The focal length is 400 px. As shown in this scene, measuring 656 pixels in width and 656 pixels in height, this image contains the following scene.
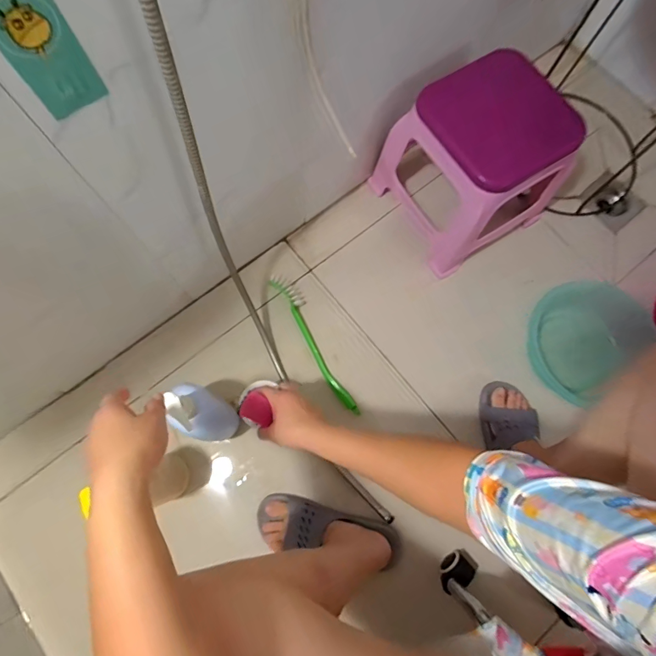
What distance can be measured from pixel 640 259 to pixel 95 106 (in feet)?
4.030

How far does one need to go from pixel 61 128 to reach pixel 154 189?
147 millimetres

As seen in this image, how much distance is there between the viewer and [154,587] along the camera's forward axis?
0.289 m

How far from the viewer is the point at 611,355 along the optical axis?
87.4cm

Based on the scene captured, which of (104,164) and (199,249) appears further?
(199,249)

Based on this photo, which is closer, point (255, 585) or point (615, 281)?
point (255, 585)

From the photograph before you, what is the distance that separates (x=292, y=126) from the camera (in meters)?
0.632

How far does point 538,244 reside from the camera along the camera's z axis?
3.493 ft

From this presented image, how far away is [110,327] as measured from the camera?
813 millimetres

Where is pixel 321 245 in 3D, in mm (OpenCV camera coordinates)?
(-16, -193, 947)

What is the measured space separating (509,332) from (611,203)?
42.9cm

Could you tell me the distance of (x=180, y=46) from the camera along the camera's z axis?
1.564 ft

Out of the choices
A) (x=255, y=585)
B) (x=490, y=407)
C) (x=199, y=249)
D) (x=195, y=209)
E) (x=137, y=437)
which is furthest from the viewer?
(x=490, y=407)

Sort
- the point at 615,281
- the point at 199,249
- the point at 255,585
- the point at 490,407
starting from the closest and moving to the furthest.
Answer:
the point at 255,585, the point at 199,249, the point at 490,407, the point at 615,281

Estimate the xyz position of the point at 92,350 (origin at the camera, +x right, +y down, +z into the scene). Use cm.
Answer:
(-47.2, 4.5, 80.5)

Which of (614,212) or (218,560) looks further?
(614,212)

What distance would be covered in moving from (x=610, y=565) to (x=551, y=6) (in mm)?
1024

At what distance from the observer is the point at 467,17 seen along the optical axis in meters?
0.825

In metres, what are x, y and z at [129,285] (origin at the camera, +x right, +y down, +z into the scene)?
(-0.394, -0.084, 0.800)

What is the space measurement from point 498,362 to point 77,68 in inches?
47.84

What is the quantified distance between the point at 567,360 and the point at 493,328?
0.330 metres

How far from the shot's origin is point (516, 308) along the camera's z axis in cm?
118.7

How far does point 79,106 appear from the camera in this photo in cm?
39.6
